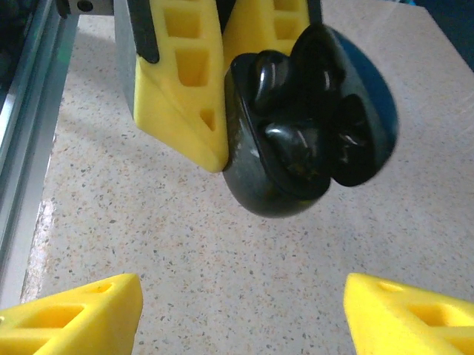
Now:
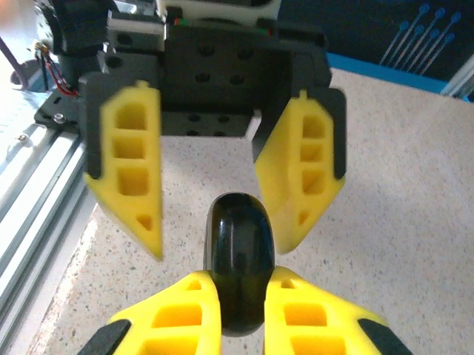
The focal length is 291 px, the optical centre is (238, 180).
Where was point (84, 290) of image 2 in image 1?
[62, 255]
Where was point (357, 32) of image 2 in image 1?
out of view
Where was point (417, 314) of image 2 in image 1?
[401, 209]
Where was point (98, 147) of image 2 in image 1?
moved
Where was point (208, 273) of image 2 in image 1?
moved
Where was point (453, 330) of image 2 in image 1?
[432, 216]
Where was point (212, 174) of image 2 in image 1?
hidden
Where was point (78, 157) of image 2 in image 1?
[10, 112]
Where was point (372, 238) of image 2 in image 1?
hidden
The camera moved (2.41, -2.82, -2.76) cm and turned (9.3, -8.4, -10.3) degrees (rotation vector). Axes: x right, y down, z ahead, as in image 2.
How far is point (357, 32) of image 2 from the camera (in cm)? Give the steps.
Same point in image 1: out of view, so can't triangulate
Estimated depth ≈ 65.7 cm
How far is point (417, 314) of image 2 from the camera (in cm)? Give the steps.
Same point in image 1: (401, 209)
Lens distortion: small
Corrected for the turn = (401, 209) rotated by (-9.3, 8.4, 10.3) degrees = (457, 301)
Parallax in x = 457 − 417 = 40 px
Pixels from centre = 457 − 238 = 219 px
Depth = (focal length × move right − pixels from centre × move ahead) ÷ parallax = (291 × 2.41 − 219 × (-2.76)) ÷ 40 = (701.31 − (-604.44)) ÷ 40 = 1305.75 ÷ 40 = 32.6 cm
